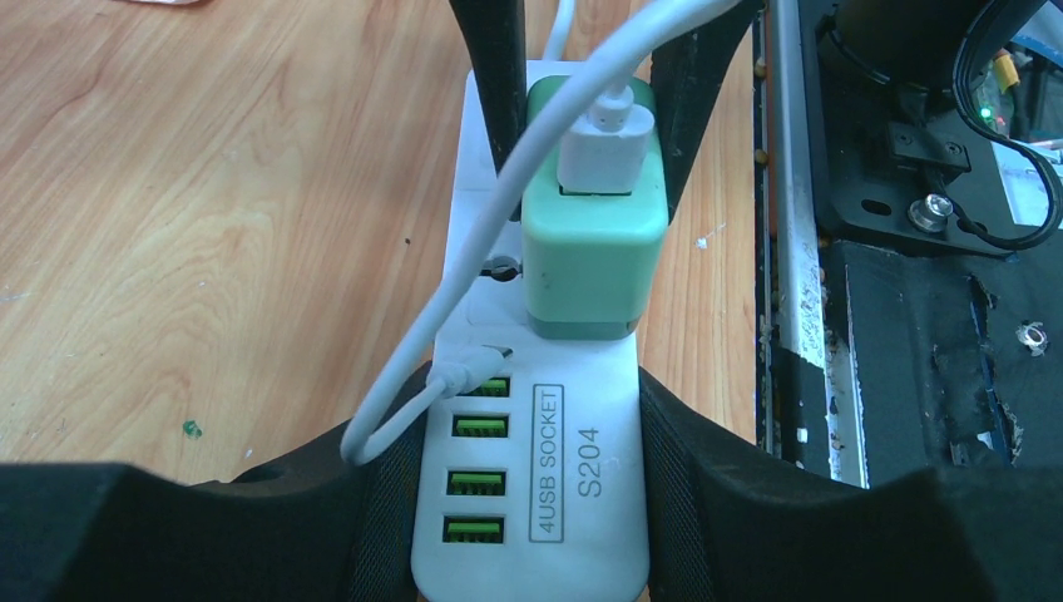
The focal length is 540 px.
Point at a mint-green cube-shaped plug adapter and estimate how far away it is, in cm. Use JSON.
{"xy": [592, 232], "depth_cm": 9.3}
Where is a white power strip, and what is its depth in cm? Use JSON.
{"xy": [565, 517], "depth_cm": 11.1}
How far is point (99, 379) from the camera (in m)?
0.148
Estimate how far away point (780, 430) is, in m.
0.162
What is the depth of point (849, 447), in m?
0.160
